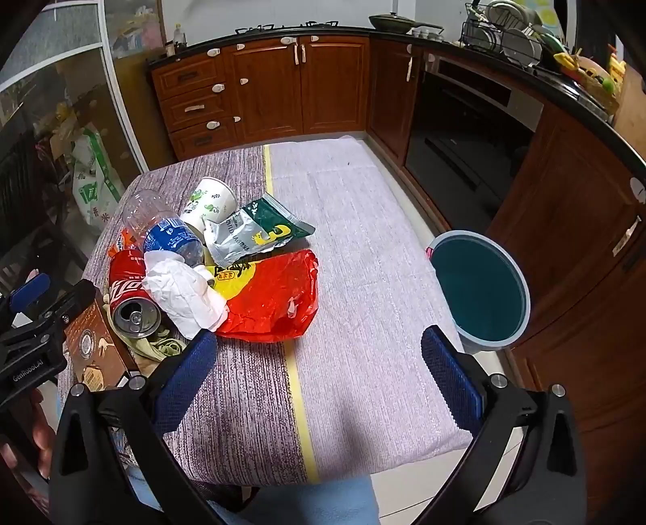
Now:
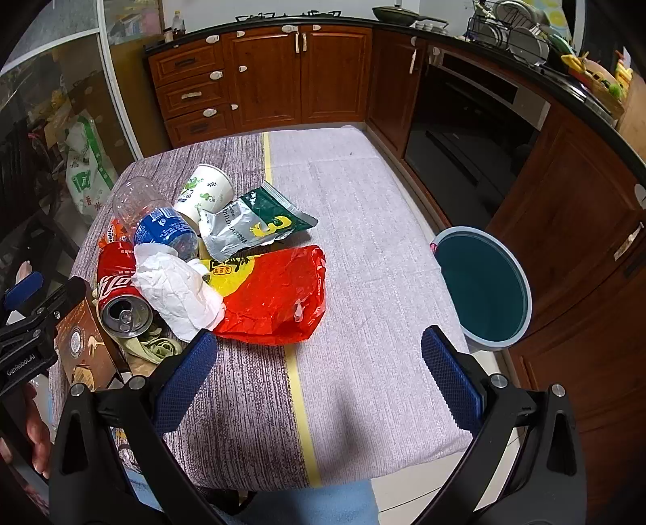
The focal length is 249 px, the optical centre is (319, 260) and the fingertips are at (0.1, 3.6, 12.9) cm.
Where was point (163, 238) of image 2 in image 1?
[171, 246]
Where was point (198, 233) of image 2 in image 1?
[204, 242]
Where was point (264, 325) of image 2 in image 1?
[263, 324]
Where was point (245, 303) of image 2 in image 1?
[246, 305]
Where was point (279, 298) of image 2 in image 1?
[277, 299]
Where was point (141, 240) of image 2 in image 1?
[150, 248]
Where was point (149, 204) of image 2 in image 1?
[157, 215]
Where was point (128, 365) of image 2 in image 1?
[137, 365]
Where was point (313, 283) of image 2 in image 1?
[306, 283]
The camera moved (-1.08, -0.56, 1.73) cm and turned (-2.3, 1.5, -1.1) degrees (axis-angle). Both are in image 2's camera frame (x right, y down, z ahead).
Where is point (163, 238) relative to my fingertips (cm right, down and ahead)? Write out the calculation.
Same point in image 1: (171, 246)
Lens distortion: too large to triangulate
Depth by eye ≈ 20.4 cm
Right of the camera ≈ -15.0 cm
Down from the camera ≈ -2.1 cm
Offset = (right, down, depth) - fingertips = (-15.0, -2.1, 20.4) - (0.1, 3.6, 12.9) = (-15.1, -5.7, 7.5) cm
Between the fingers? no
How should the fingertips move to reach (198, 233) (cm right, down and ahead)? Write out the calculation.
Same point in image 1: (204, 242)
Lens distortion: small
Without the rotation = (204, 242) rotated by (2.3, -1.5, 1.1) degrees = (196, 229)
Parallax in y = 229 - 233 = -4 px, too small to triangulate
Depth by eye ≈ 29.8 cm
Right of the camera ≈ -15.9 cm
Down from the camera ≈ -3.6 cm
Offset = (right, down, depth) - fingertips = (-15.9, -3.6, 29.8) - (0.1, 3.6, 12.9) = (-16.0, -7.2, 16.9) cm
Between the fingers? no
